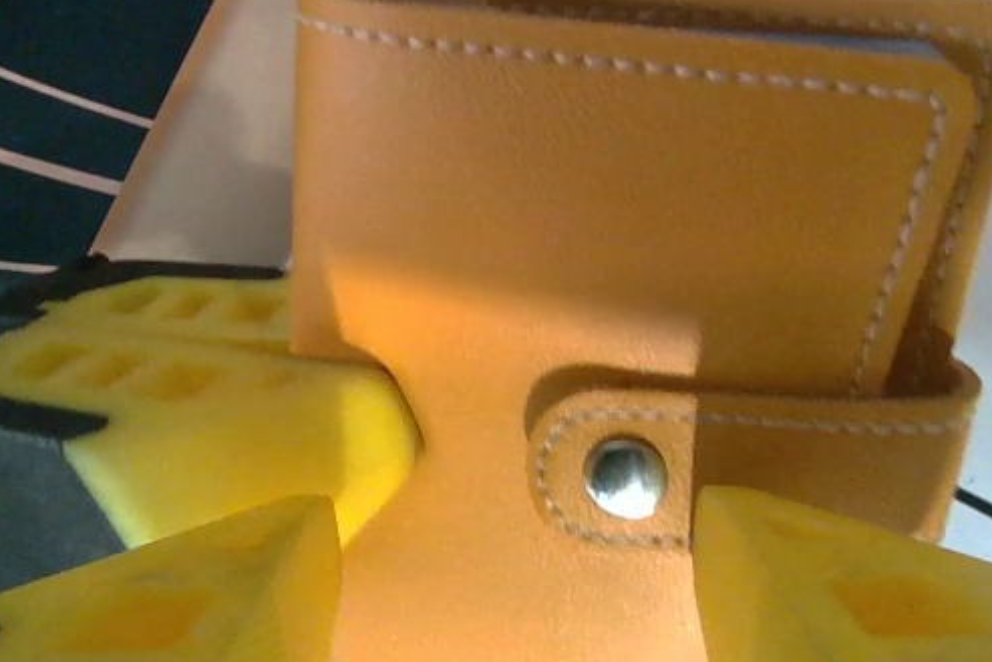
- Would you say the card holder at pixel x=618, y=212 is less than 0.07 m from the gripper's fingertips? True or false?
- true
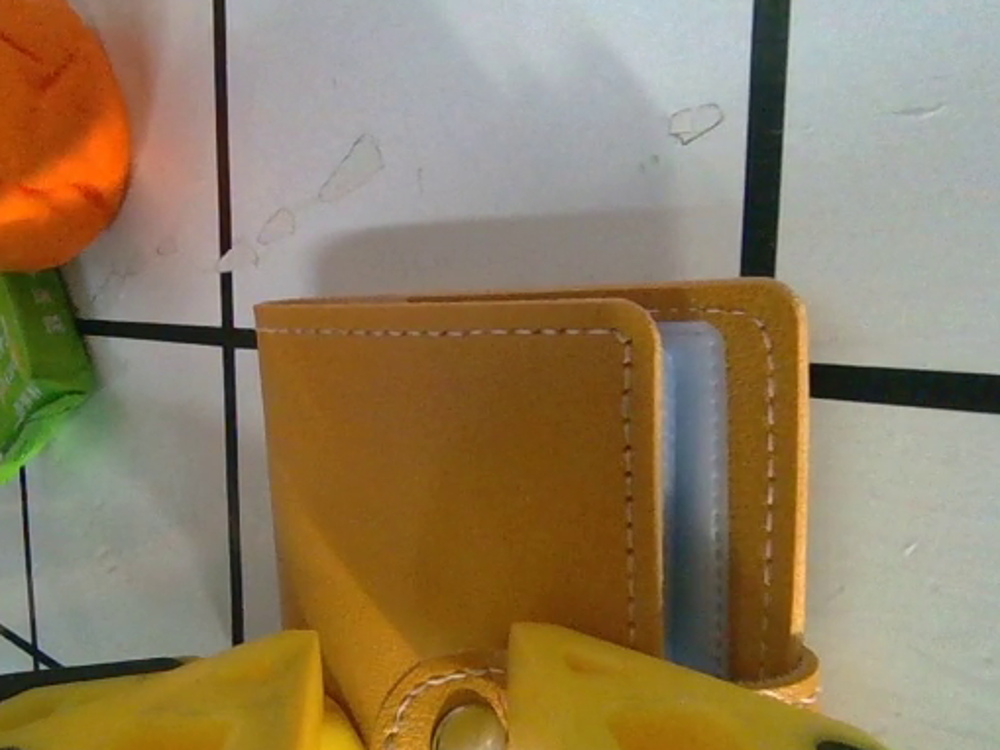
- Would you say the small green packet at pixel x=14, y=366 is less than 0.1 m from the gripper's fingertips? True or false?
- false
